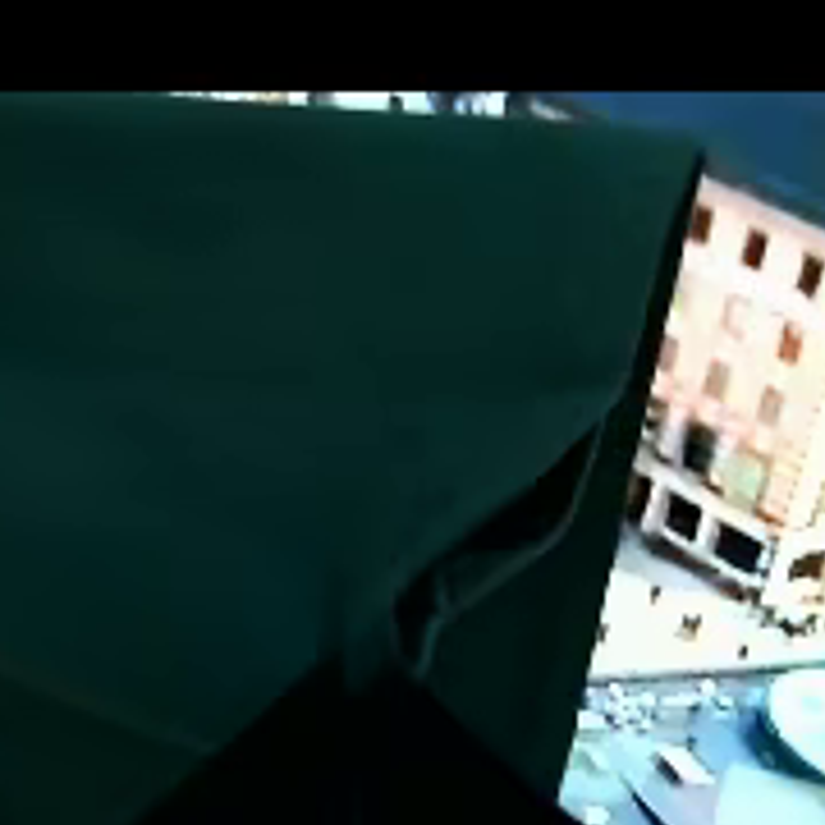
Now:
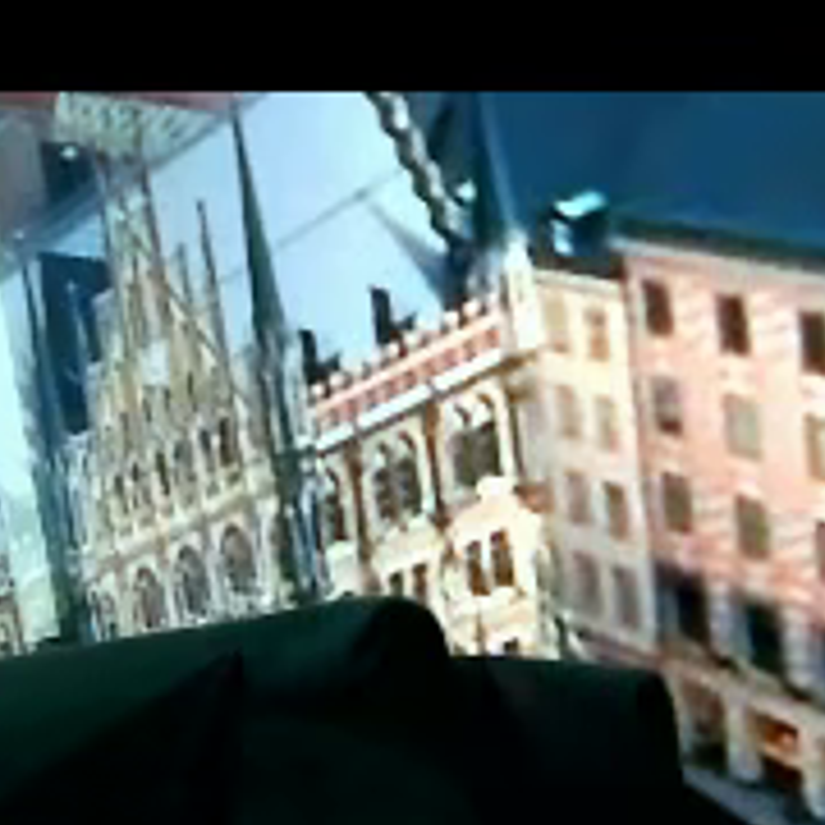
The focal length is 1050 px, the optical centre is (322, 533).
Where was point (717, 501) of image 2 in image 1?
[700, 356]
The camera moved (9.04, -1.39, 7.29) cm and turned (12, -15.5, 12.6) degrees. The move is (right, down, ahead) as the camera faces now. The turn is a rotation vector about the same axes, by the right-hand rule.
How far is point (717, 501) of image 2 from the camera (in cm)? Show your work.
In image 1: (700, 356)
Lens distortion: small
With the camera's turn undone = (700, 356) rotated by (-12, 15.5, -12.6) degrees = (1018, 447)
Parallax in x = 1018 - 717 = 301 px
Pixels from centre = 1018 - 322 = 696 px
Depth = (focal length × move right - pixels from centre × move ahead) / parallax = (1050 × 9.04 - 696 × 7.29) / 301 = (9492 - 5073.84) / 301 = 4418.16 / 301 = 14.7 cm
